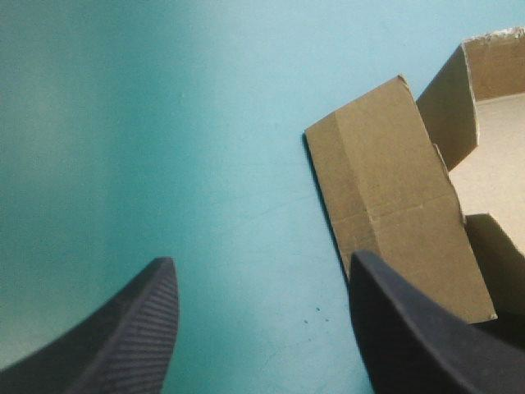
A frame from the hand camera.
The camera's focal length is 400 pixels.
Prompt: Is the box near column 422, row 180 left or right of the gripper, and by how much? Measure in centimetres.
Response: 11.3 cm right

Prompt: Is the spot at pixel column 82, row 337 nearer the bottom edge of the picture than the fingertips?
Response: yes

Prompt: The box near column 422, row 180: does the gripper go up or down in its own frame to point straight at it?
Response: down

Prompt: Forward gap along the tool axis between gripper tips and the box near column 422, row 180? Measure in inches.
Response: approx. 6.4 in

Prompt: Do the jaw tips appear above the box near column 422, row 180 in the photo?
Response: no

